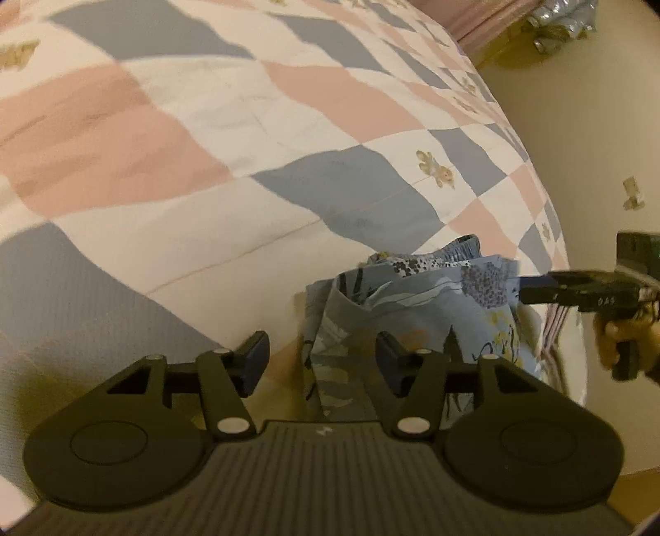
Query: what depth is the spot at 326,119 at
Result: 27 cm
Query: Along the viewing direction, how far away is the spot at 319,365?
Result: 16 cm
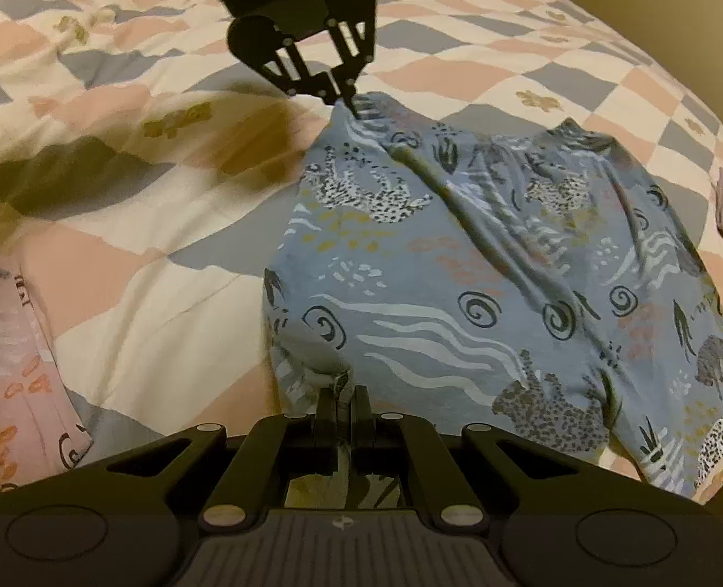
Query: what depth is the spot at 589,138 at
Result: 41 cm
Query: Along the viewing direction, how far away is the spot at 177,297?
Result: 25 cm
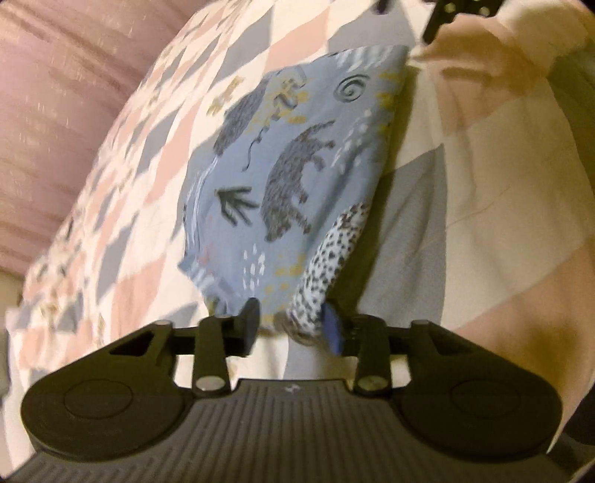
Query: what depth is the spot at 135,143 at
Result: 64 cm
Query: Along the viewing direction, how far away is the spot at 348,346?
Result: 9 cm
